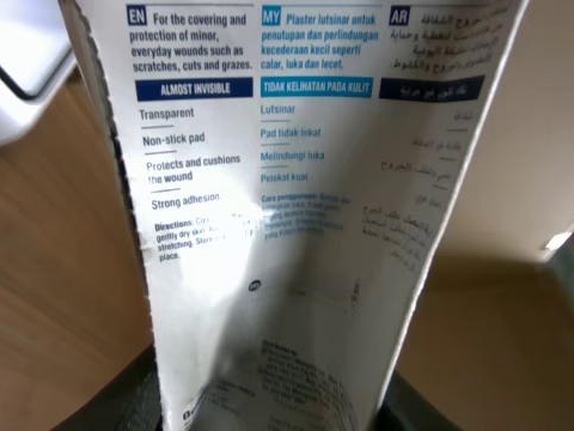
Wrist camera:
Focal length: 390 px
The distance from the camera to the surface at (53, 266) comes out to 0.363m.
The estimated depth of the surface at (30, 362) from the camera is 0.318m.
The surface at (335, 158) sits 0.083m from the camera.
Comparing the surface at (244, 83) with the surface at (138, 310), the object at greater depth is the surface at (138, 310).
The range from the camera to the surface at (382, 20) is 0.074m.
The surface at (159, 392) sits 0.075m from the camera.
